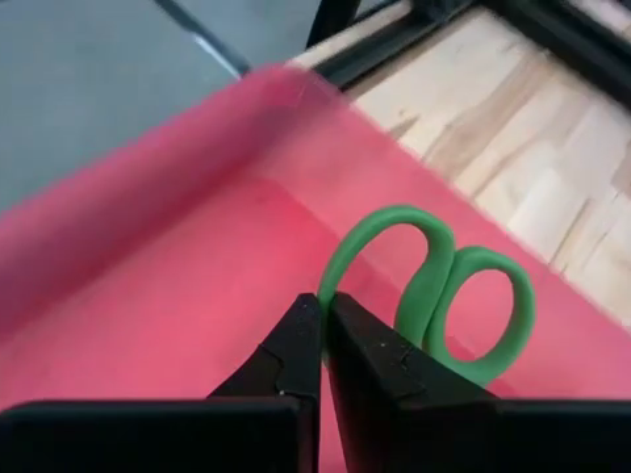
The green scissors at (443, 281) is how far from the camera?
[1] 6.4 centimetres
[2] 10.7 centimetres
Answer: 2
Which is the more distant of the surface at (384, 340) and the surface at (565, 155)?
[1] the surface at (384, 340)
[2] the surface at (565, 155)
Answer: 2
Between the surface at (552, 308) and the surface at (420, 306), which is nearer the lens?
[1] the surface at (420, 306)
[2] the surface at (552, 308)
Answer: 1
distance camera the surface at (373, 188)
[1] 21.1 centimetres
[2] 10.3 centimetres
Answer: 1
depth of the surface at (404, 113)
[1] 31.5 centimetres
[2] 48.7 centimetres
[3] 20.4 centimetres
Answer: 1
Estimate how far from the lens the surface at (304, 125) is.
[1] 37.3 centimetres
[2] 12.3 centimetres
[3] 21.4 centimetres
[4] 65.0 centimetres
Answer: 3
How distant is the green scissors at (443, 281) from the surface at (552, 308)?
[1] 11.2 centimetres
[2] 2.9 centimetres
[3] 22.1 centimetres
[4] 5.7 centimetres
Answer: 1
